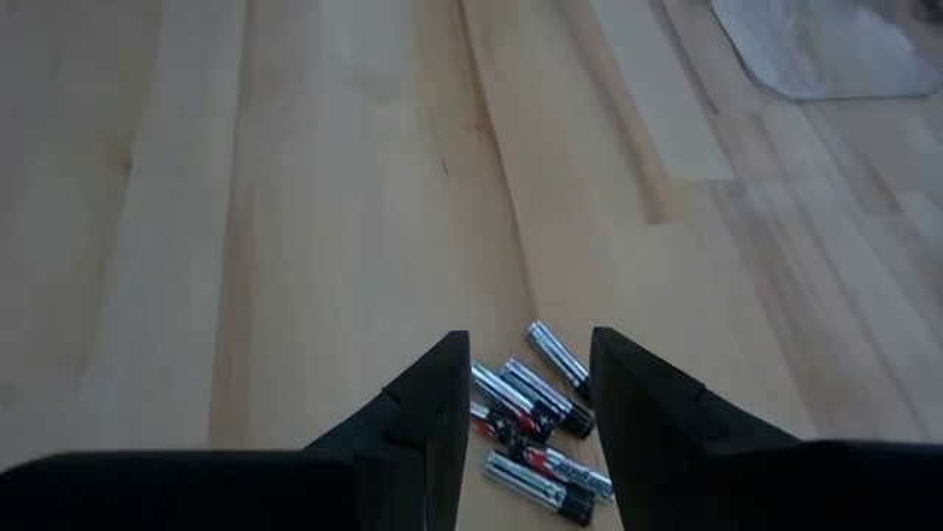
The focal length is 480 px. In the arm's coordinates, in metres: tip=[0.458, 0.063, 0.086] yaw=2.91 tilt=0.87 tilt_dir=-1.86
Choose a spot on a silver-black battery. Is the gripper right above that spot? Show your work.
Silver-black battery: at (565, 500)
Going straight down, the gripper lands at: (486, 426)
Gap right in the picture ≈ 0.030 m
Gap up in the picture ≈ -0.026 m
Picture right, in the arm's axes = (cos(yaw), sin(yaw)) = (cos(2.91), sin(2.91)) = (-0.973, 0.230)
Picture up, in the arm's axes = (-sin(yaw), cos(yaw)) = (-0.230, -0.973)
Move = gap right × picture right + gap up × picture up = 0.030 × (-0.973, 0.230) + (-0.026) × (-0.230, -0.973) = (-0.023, 0.032) m
Goal = tip + move = (0.458, 0.063) + (-0.023, 0.032) = (0.435, 0.095) m
Distance to move = √((-0.023)² + 0.032²) = 0.039 m
Lined up (within 0.02 m)? 0.039 ≥ 0.02, so no
